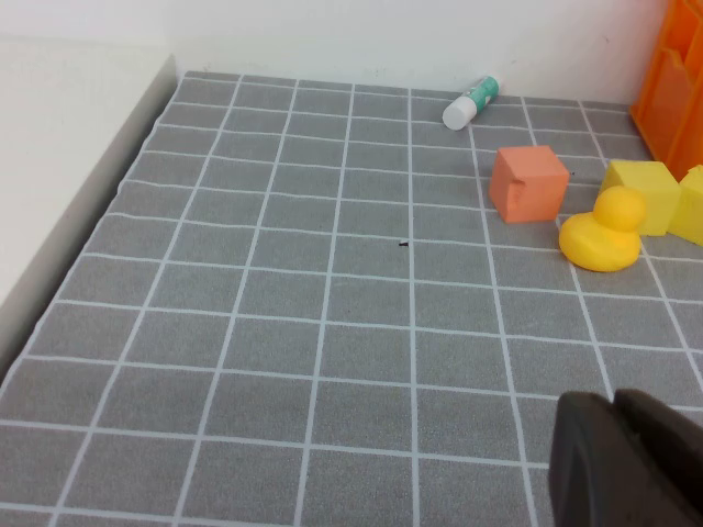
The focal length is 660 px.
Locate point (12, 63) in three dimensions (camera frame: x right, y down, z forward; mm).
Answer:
(-286, -171, 558)

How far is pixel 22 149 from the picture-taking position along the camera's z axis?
1.498 ft

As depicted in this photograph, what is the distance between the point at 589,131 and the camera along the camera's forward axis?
0.541 meters

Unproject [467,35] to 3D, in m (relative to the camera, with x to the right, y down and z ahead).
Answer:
(0.096, -0.194, 0.557)

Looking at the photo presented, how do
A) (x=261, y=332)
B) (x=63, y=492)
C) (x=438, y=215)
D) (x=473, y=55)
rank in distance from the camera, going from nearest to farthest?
(x=63, y=492)
(x=261, y=332)
(x=438, y=215)
(x=473, y=55)

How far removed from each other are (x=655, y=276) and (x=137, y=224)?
32.2 centimetres

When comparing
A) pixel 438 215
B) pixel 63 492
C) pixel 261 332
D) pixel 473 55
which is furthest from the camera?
pixel 473 55

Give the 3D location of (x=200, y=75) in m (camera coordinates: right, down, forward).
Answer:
(-0.136, -0.171, 0.590)

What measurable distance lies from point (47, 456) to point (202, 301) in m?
0.112

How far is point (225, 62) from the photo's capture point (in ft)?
1.940

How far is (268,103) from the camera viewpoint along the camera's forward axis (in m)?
0.557

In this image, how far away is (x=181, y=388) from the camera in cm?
32.3

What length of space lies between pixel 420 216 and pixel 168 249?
0.164m

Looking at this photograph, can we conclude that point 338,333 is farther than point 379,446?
Yes

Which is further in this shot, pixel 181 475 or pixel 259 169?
pixel 259 169

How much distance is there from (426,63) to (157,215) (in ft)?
0.921

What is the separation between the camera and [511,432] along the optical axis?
310 mm

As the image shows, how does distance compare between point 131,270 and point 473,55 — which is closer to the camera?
point 131,270

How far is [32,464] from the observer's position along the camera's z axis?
0.949 ft

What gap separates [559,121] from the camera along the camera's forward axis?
0.552m

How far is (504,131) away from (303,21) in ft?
0.635

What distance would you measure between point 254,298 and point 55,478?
136 millimetres

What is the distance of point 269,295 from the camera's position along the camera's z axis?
0.376 meters
